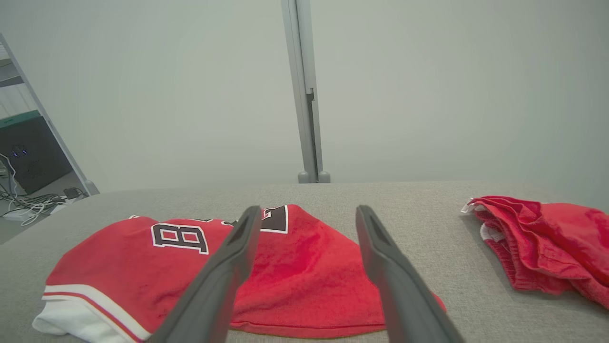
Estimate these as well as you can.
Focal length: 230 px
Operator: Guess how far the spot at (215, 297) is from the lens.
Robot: 6.4 centimetres
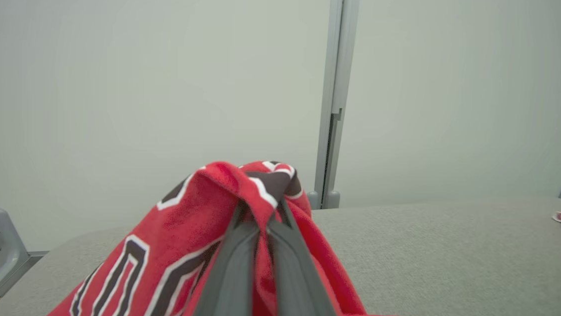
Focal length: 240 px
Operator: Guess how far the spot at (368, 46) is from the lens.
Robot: 67.1 centimetres
